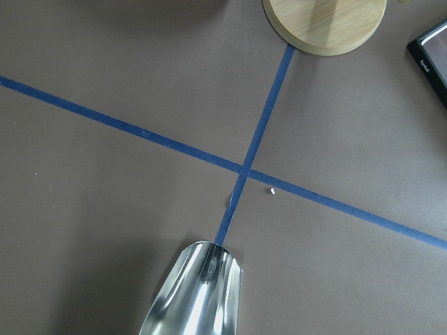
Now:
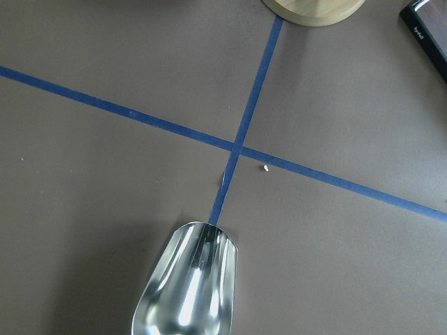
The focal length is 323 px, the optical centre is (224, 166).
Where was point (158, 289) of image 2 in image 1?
[164, 306]
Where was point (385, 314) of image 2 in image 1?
out of view
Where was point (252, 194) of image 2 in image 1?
[258, 216]
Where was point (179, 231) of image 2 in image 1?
[186, 250]
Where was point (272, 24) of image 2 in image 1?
[284, 52]
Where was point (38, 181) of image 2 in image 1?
[51, 196]
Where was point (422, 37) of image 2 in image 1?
[428, 70]
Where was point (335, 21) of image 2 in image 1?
[344, 51]
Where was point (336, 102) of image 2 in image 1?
[342, 129]
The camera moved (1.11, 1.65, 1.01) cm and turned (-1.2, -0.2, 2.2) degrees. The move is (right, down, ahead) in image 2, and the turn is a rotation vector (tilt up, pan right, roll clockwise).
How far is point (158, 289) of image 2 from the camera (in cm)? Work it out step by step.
Same point in image 1: (164, 306)
Lens distortion: small
Without the rotation = (164, 306) rotated by (1.2, 0.2, -2.2) degrees = (171, 300)
Parallax in x = 171 - 158 = 13 px
Pixels from centre = 171 - 224 = -53 px
Depth = (focal length * move right - pixels from centre * move ahead) / parallax = (323 * 1.11 - (-53) * 1.01) / 13 = (358.53 - (-53.53)) / 13 = 412.06 / 13 = 31.7 cm
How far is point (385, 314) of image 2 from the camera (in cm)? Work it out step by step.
Same point in image 1: out of view, so can't triangulate
Estimated depth: about 36.9 cm
